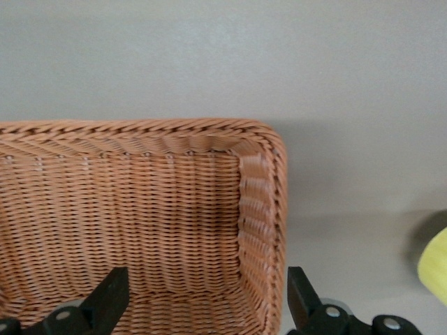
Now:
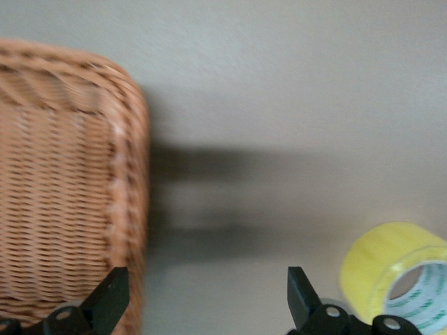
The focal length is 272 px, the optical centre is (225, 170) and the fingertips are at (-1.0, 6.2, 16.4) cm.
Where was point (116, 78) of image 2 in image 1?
[267, 134]
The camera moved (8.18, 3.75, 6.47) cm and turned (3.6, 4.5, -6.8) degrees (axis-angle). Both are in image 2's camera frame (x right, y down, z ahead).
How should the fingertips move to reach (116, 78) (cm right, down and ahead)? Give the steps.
In image 1: (267, 134)
Lens distortion: small
Corrected for the turn = (267, 134) rotated by (-3.6, -4.5, 6.8) degrees = (248, 155)
Parallax in x = 248 − 116 = 132 px
Pixels from centre = 248 − 225 = 23 px
Depth = (focal length × move right − pixels from centre × move ahead) / parallax = (272 × 8.18 − 23 × 6.47) / 132 = (2224.96 − 148.81) / 132 = 2076.15 / 132 = 15.7 cm
Right of the camera = (x − centre x) × depth / focal length = (116 − 225) × 15.7 / 272 = -6.3 cm
Down from the camera = (y − centre y) × depth / focal length = (78 − 170) × 15.7 / 272 = -5.3 cm
Offset = (right, down, depth) − fingertips = (-6.3, -5.3, 15.7) − (-1.0, 6.2, 16.4) = (-5.3, -11.5, -0.7) cm
Between the fingers? no
